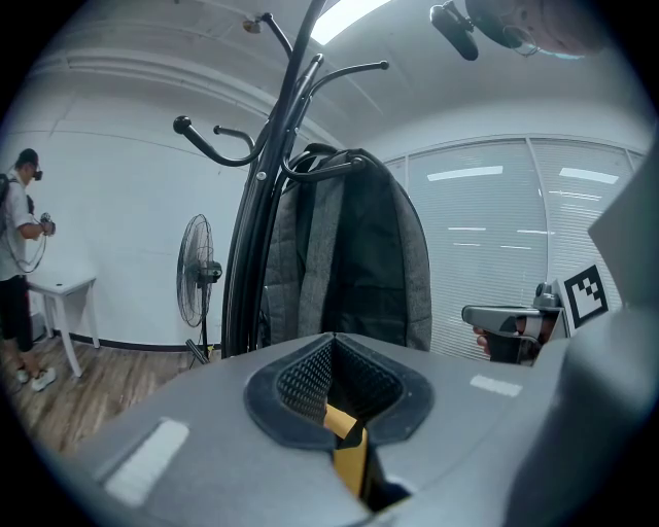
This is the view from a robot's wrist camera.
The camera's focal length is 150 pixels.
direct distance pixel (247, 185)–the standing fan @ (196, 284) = 115.1 centimeters
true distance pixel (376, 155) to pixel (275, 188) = 177.5 centimeters
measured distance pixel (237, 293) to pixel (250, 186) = 13.9 centimeters
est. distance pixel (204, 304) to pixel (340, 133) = 265.0 centimeters
